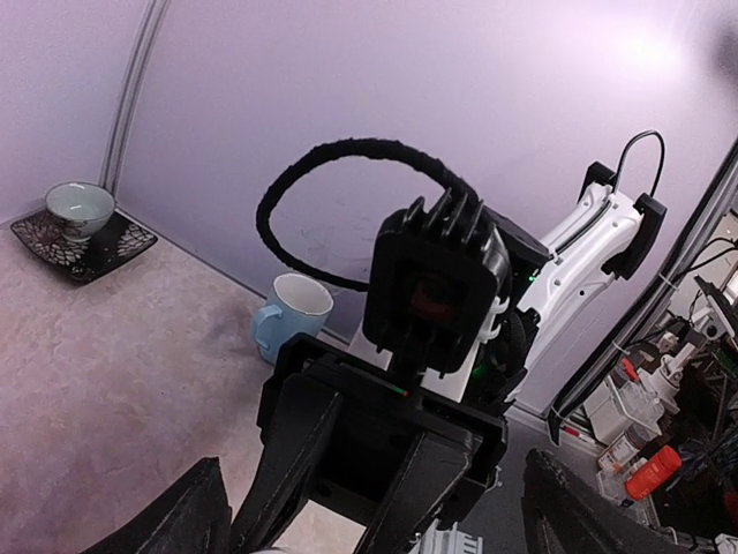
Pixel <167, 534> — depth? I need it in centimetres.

6.1

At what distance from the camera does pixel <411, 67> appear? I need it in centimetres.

55.1

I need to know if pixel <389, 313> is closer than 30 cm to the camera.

yep

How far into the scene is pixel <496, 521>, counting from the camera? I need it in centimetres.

46.1

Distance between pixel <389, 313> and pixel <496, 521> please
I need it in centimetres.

49.3

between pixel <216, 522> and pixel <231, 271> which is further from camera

pixel <231, 271>

